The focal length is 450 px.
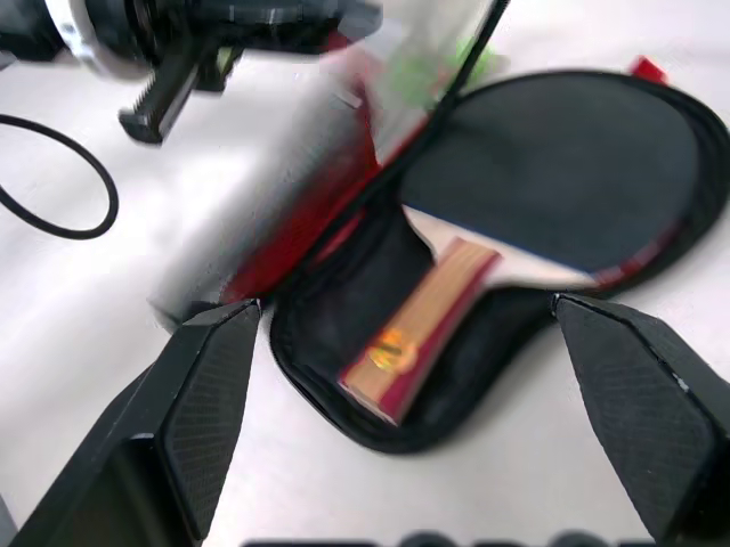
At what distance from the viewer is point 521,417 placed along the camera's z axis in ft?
0.64

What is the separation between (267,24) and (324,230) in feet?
0.38

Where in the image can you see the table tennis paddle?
(549, 171)

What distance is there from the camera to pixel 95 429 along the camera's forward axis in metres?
0.06

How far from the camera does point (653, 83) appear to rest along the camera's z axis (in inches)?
11.04

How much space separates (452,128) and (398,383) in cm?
17.5

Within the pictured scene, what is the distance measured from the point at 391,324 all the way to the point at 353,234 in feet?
0.21

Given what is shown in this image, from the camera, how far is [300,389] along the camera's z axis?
8.80 inches

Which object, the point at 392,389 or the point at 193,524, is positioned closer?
the point at 193,524

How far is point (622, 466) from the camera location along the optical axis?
0.258ft

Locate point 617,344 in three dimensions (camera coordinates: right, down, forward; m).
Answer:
(0.047, 0.013, 0.081)

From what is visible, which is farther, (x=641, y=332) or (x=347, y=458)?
(x=347, y=458)

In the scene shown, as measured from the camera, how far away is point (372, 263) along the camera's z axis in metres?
0.25

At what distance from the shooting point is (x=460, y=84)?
314 millimetres

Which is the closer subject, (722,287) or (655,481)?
(655,481)

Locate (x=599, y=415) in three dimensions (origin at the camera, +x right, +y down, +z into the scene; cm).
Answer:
(4.7, 2.8, 8.6)

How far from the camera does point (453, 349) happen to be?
21.4 centimetres
